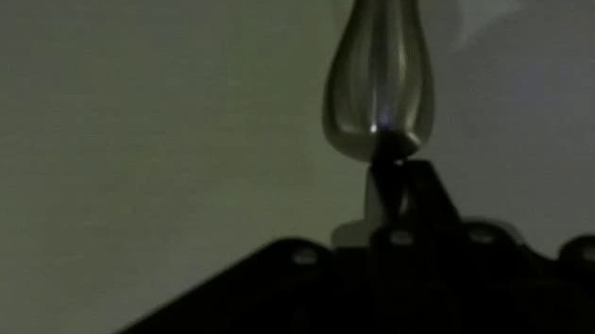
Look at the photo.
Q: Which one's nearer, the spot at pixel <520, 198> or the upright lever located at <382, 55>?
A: The upright lever located at <382, 55>
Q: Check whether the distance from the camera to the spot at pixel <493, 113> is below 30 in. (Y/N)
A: Y
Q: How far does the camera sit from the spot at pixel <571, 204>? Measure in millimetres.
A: 289 mm
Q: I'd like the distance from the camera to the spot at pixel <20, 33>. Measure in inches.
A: 13.6 in
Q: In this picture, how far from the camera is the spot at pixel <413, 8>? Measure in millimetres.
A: 189 mm
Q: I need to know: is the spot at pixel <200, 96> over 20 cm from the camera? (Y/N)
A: Y
